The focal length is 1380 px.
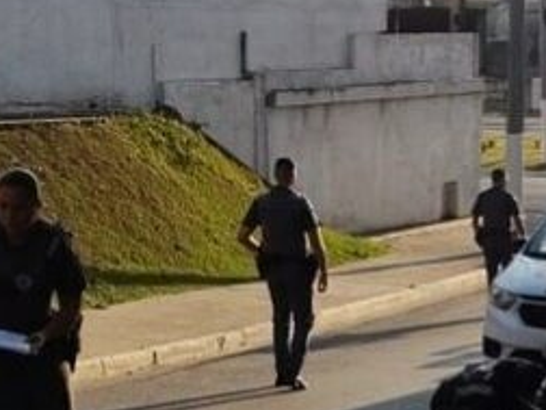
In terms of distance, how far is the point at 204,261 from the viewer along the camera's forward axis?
17618 mm

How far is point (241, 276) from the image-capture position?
17.5 m

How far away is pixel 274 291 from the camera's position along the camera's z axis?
1072 centimetres

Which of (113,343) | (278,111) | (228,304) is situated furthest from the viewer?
(278,111)

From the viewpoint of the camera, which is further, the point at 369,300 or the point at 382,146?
the point at 382,146

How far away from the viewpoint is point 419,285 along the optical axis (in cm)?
1734

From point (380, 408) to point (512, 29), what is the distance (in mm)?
14702

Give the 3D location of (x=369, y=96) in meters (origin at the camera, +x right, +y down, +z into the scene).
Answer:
(1.66, -1.87, 23.72)

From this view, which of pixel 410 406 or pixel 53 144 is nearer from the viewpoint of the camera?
pixel 410 406

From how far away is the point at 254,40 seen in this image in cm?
2301

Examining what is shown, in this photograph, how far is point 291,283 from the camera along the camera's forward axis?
10.7 meters

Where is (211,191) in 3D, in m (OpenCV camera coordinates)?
(-0.85, -0.19, 19.50)

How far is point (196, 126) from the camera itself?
68.9 ft

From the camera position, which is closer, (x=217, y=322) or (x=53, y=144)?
(x=217, y=322)

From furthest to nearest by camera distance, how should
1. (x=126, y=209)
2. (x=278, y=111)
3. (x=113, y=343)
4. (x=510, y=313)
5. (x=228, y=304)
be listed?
(x=278, y=111)
(x=126, y=209)
(x=228, y=304)
(x=113, y=343)
(x=510, y=313)

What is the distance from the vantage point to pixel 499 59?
247 feet

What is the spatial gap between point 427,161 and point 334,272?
24.6 feet

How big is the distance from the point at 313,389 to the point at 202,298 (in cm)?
477

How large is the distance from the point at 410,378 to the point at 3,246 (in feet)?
18.1

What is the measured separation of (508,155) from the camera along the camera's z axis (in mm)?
23149

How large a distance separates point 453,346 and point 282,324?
295cm

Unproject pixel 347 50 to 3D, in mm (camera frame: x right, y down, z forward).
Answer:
(1362, -2816, 25177)

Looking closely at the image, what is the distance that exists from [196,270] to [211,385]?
5.95m
